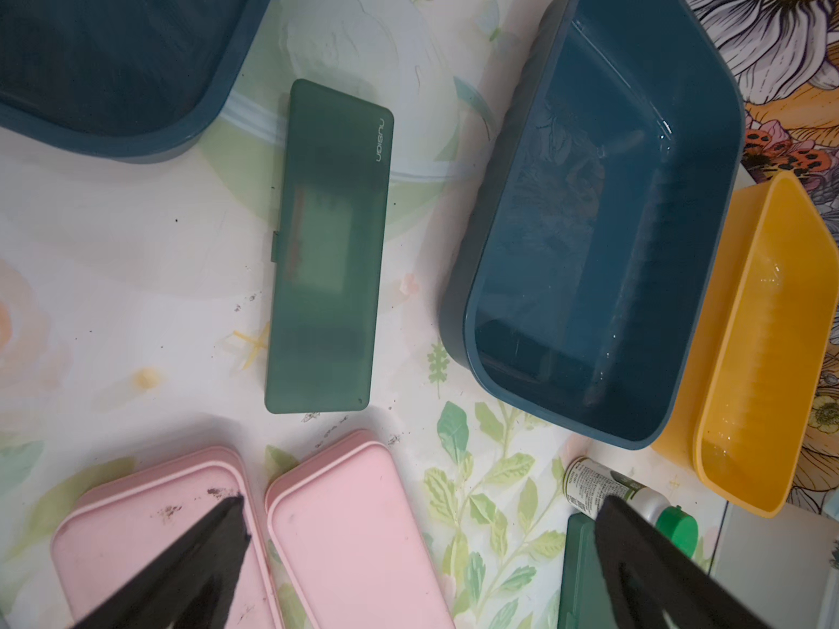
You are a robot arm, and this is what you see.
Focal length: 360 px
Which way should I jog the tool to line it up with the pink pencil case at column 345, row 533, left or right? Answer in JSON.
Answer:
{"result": "left"}
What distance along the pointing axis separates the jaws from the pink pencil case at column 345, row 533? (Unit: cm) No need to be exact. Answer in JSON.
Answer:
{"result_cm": 9}
